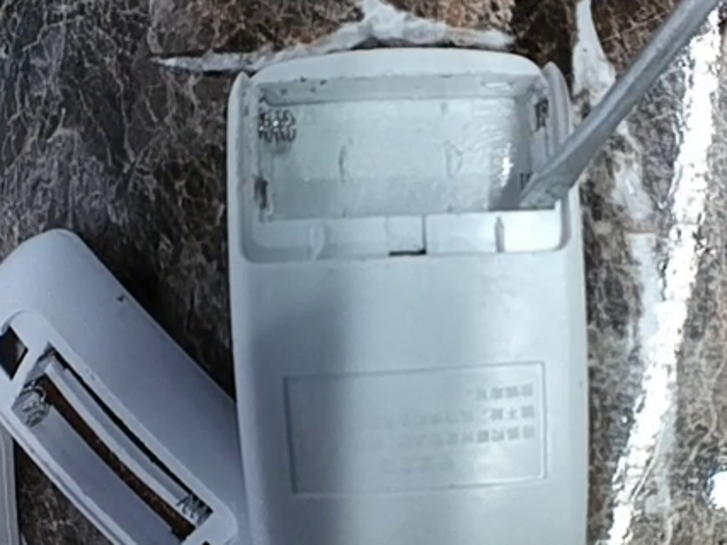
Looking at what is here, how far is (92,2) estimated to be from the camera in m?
0.114

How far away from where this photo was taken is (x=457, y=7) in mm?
99

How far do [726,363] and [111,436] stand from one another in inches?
4.85

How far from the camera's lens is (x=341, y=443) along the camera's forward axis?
0.083 metres

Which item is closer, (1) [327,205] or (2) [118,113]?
(1) [327,205]

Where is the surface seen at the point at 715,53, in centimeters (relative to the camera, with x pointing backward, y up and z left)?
(-9.0, 4.1, -6.5)

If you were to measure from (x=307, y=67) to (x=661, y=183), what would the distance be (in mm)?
65

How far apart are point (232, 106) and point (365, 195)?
0.026 metres

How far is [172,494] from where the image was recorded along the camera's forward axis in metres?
0.109

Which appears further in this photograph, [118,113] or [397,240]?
[118,113]

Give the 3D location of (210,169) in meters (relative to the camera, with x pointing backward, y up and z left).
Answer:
(-0.113, 0.020, 0.031)

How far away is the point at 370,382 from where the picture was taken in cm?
8.3

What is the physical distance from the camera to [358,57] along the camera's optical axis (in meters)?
0.089

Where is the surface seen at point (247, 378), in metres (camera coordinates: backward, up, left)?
(-0.085, -0.016, 0.017)

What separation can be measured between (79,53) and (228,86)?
0.041m

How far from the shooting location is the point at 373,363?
3.28 inches

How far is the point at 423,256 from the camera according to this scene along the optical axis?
0.085 m

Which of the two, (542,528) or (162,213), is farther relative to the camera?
(162,213)

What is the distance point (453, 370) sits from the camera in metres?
0.083

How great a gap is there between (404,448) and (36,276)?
81mm
